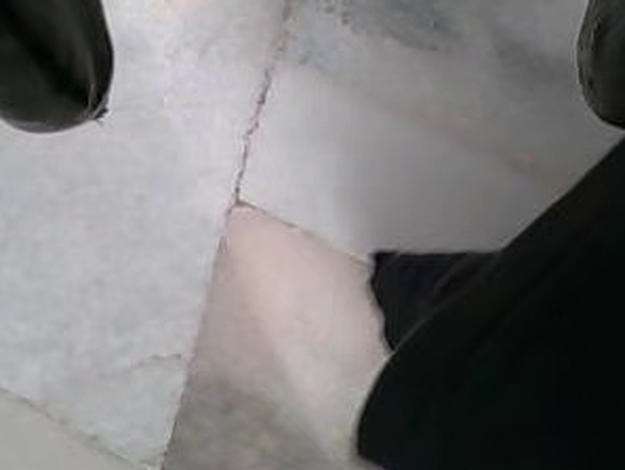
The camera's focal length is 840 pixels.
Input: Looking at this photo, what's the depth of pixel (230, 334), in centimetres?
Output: 65.5 cm.
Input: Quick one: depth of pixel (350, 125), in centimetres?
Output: 62.4 cm.
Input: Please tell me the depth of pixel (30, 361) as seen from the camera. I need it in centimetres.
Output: 65.8 cm.
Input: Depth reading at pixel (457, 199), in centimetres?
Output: 63.6 cm.
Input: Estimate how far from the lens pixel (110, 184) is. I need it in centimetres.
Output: 63.2 cm.
